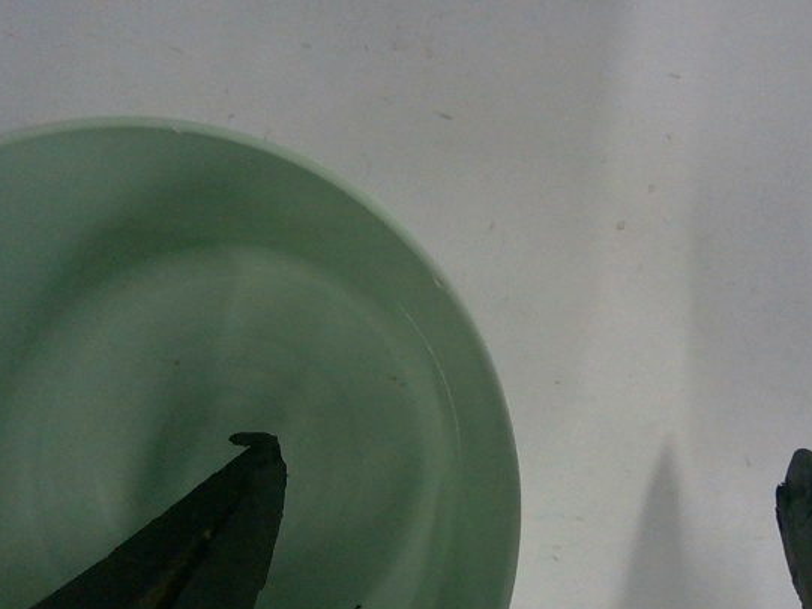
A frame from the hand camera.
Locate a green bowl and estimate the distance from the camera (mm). column 212, row 357, 127 mm
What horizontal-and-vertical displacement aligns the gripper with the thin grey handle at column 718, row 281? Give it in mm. I don't see a thin grey handle.
